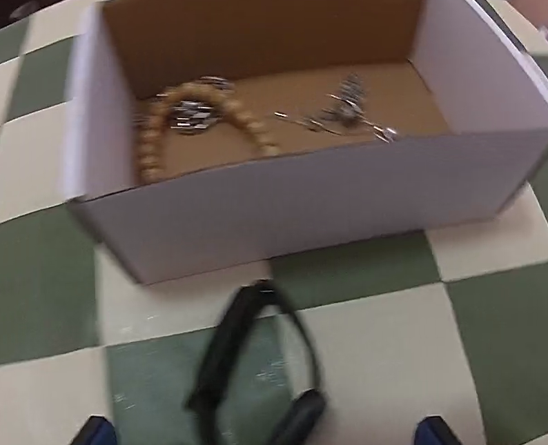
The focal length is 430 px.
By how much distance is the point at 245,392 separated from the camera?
15.0 cm

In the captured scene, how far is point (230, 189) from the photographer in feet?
0.418

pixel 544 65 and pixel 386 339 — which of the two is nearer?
pixel 386 339

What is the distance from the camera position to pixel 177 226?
5.44 inches

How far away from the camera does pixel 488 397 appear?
14.6 cm

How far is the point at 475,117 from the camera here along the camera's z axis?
186 mm

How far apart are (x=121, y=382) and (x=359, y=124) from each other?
0.542ft

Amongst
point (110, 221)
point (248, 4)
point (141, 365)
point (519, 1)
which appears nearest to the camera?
point (110, 221)

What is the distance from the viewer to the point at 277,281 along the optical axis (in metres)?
0.171

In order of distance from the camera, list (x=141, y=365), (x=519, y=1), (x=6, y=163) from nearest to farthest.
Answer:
(x=141, y=365) < (x=6, y=163) < (x=519, y=1)

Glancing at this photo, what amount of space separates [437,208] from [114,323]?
0.465ft

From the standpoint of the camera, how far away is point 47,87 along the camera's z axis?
0.780ft

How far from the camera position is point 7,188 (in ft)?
0.657

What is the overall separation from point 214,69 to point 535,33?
0.259 m

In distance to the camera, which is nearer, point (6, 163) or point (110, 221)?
point (110, 221)

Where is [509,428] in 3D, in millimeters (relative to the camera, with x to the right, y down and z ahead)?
(99, 80, 139)

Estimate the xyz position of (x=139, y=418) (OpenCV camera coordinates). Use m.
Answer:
(-0.052, 0.074, 0.145)

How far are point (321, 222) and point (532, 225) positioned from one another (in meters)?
0.115

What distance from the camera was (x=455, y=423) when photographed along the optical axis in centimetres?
14.2

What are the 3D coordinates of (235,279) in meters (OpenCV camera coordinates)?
(-0.016, 0.023, 0.172)

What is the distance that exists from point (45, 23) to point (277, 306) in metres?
0.295
